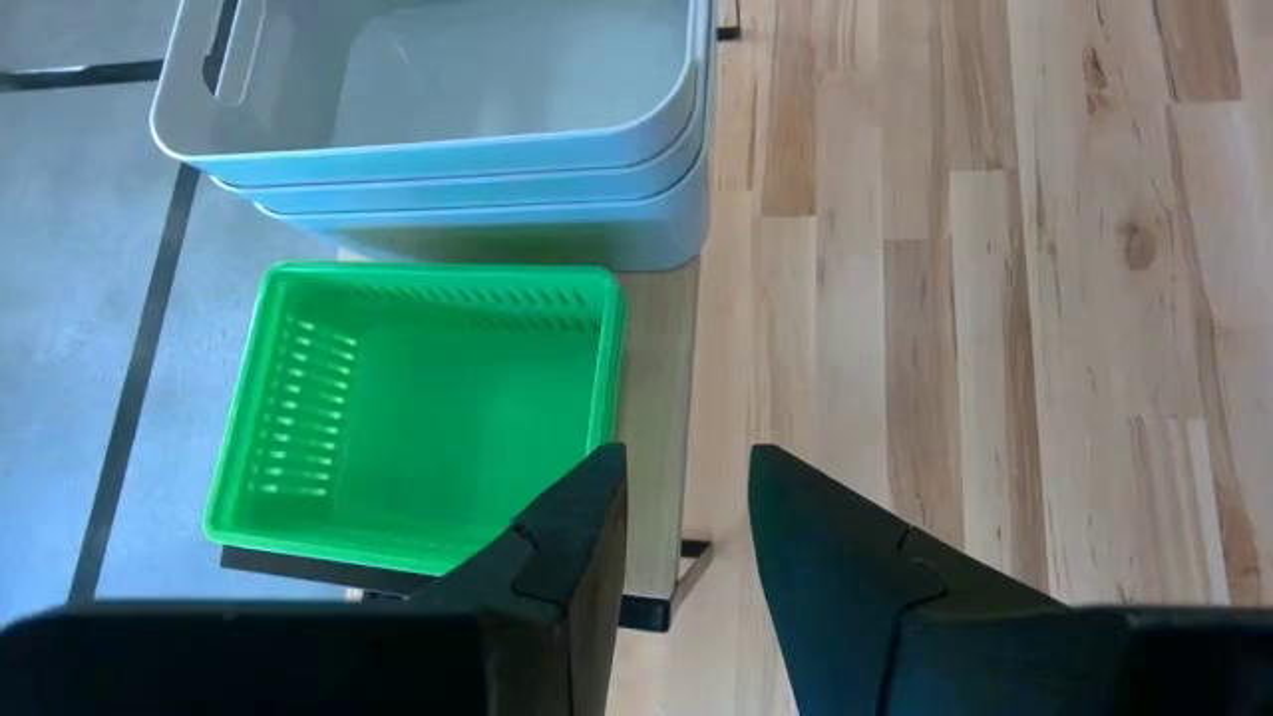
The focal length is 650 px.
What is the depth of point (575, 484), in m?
0.09
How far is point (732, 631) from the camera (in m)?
0.40
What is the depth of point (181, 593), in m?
1.40
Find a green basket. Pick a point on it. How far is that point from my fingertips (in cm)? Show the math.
Where the fingertips would meet: at (701, 476), depth ≈ 11.0 cm
Green basket: at (426, 396), depth ≈ 31.0 cm
Forward = object depth − fingertip depth = 31.0 − 11.0 = 20.0 cm
Right of the fingertips ≈ -11.4 cm
Down from the fingertips ≈ -0.3 cm
Distance = √(forward² + right² + down²) = √(20.0² + (-11.4)² + (-0.3)²) = 23.0 cm
